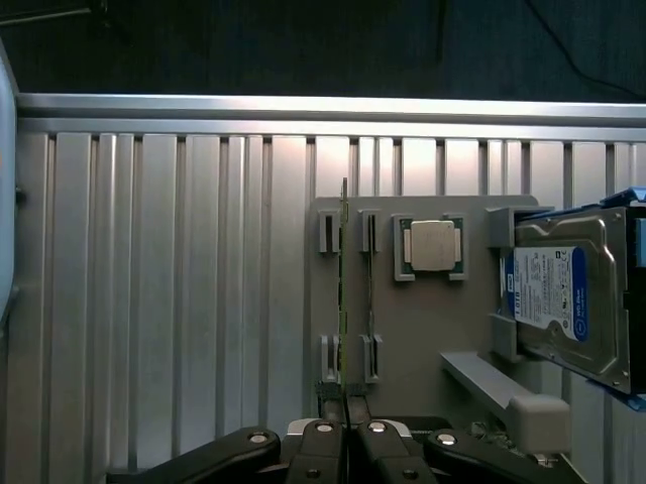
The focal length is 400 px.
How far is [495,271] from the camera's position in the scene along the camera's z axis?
0.357m

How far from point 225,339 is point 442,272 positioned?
0.671 ft

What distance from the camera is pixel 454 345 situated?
35.6 centimetres

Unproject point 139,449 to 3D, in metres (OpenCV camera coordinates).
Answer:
(-0.166, 0.185, 0.358)

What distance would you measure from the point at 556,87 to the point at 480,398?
1.310m

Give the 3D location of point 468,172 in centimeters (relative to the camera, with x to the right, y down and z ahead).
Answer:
(13.6, -6.8, 36.6)

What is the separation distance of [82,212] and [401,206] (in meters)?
0.292

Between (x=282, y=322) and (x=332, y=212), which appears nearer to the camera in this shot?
(x=332, y=212)

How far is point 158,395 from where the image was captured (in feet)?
1.178

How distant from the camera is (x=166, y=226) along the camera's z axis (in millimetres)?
363

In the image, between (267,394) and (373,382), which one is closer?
(373,382)

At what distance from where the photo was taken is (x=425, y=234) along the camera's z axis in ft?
1.125

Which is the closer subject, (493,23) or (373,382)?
(373,382)

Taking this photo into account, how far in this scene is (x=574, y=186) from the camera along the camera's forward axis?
1.203 feet

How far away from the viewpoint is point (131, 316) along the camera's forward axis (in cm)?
36.1

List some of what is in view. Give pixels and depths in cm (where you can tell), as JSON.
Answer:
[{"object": "hard drive", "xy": [566, 291], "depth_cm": 25.6}, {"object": "ram", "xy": [343, 283]}, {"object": "slatted metal table", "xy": [151, 303], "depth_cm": 36.1}, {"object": "CPU chip", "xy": [432, 245], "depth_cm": 34.3}, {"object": "grey holder tray", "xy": [424, 332], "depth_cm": 35.5}]

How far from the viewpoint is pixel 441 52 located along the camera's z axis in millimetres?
1234

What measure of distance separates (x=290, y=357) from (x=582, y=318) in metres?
0.230
